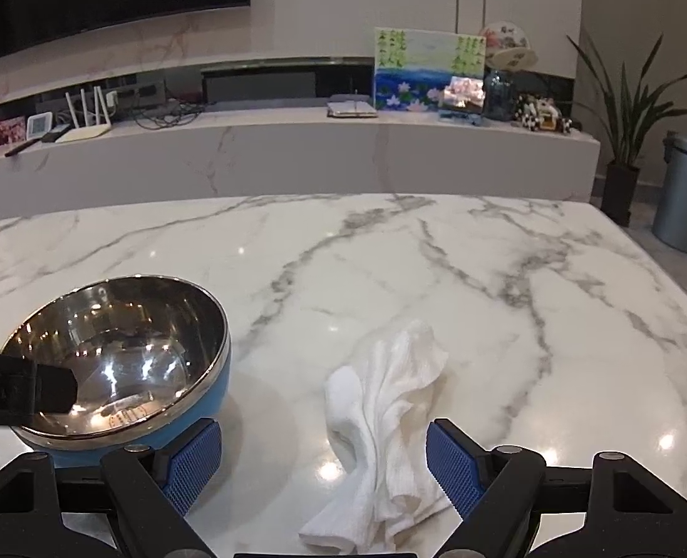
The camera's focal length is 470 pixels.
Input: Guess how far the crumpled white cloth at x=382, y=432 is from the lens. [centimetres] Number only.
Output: 21.7
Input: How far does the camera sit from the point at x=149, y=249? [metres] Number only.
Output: 0.449
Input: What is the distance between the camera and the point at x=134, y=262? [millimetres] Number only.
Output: 428
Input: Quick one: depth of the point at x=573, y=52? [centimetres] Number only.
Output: 147.3
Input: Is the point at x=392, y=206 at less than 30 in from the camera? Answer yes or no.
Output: yes
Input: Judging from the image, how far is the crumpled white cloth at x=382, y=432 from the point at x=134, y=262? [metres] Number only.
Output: 0.321
